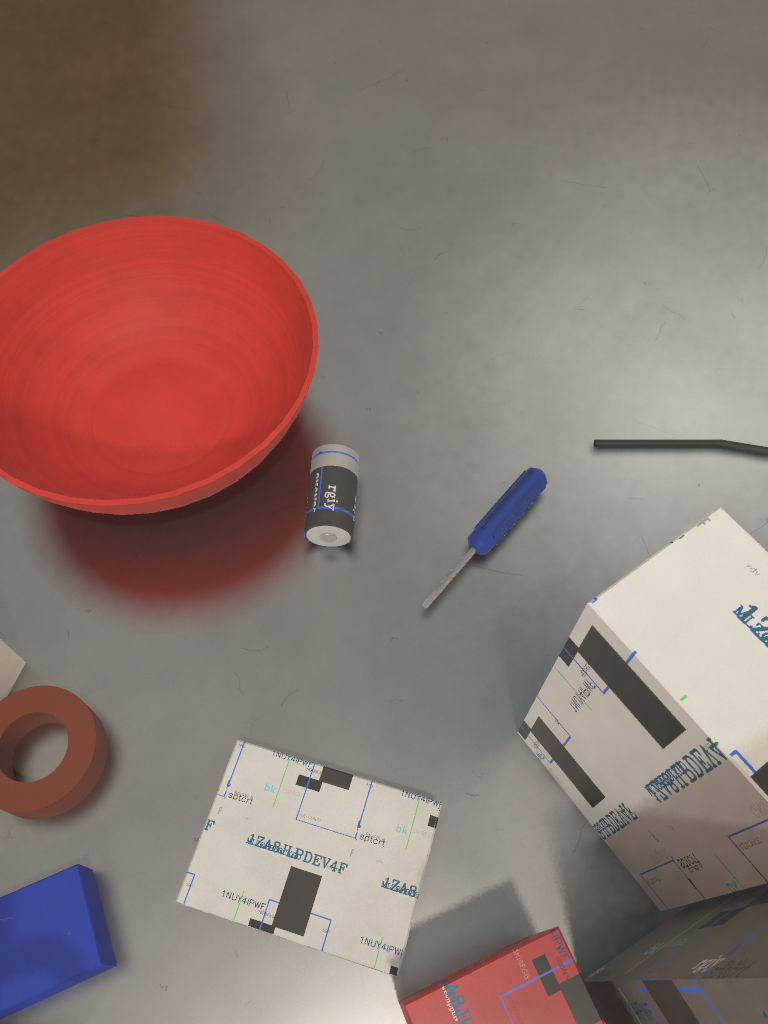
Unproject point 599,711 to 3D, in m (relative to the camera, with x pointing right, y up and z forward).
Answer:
(0.079, -0.073, 0.311)

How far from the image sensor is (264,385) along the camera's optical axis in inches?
19.46

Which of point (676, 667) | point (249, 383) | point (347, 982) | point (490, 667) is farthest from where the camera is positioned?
point (249, 383)

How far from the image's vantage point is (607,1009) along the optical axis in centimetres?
33.8

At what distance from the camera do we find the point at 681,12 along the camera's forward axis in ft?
2.29

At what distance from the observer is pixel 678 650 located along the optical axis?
0.865ft

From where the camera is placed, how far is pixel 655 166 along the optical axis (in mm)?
609

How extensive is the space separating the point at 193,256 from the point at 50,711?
0.878 feet

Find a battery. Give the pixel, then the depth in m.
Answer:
(332, 496), 0.445 m

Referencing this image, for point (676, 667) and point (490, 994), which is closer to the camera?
point (676, 667)

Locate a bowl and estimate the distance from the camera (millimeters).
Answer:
[148,363], 515 millimeters

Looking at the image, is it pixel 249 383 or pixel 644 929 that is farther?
pixel 249 383

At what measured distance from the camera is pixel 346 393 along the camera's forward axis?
51.0 cm

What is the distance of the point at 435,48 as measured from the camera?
2.214 ft

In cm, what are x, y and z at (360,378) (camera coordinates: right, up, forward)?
(-1.4, 8.1, 51.6)

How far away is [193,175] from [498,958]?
20.79 inches

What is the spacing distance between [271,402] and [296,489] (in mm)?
52

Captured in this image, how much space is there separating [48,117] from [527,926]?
62.3 centimetres

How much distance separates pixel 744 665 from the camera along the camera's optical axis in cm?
26.1
